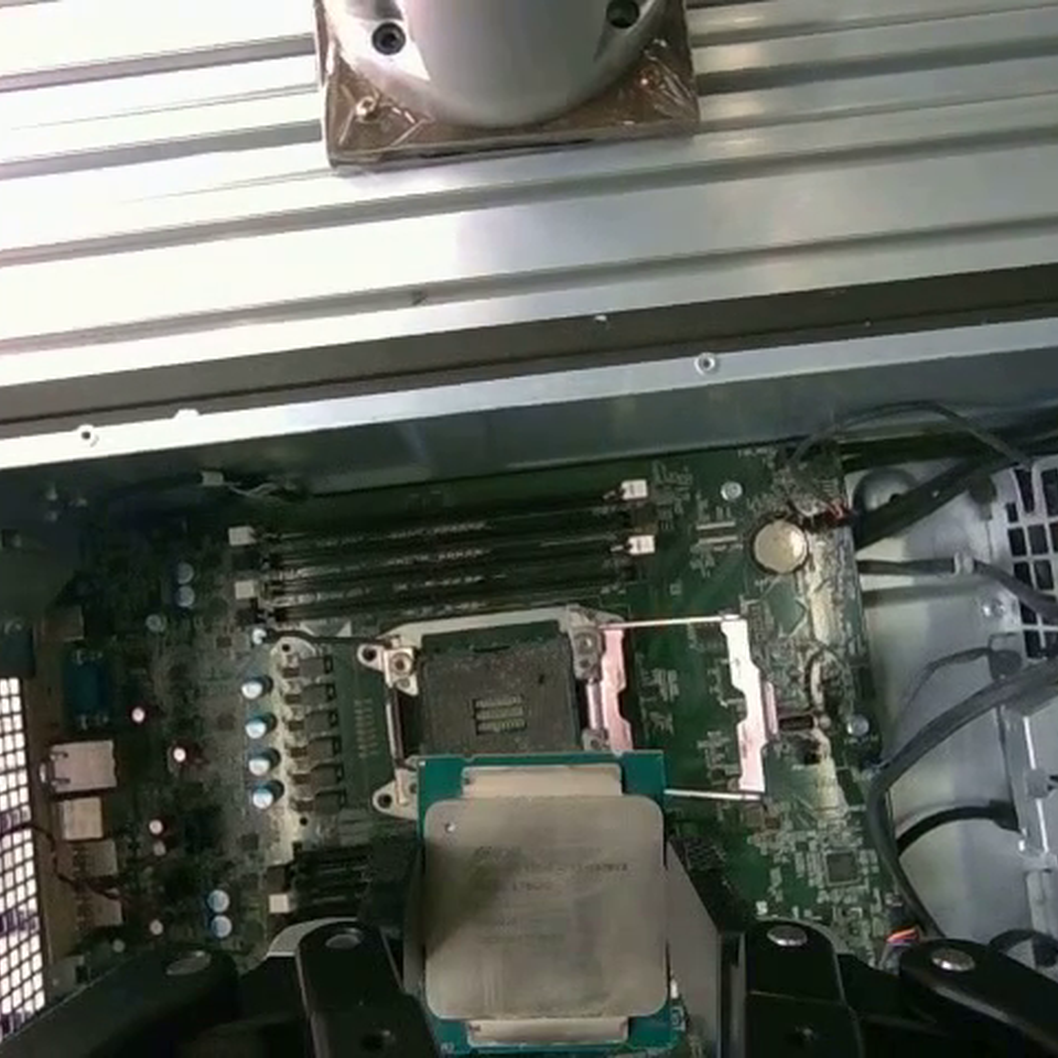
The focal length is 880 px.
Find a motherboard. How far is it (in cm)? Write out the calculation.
Pixel: (283, 644)
Endpoints: (64, 712), (870, 703)
Apparent size = sqrt((870 - 64)^2 + (712 - 703)^2) = 806 px
Physical size: about 30.4 cm
Depth = focal length * physical size / apparent size = 880 * 30.4 / 806 = 33.2 cm
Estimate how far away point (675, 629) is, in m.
0.335
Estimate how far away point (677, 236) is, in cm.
37.0
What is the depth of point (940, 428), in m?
0.343
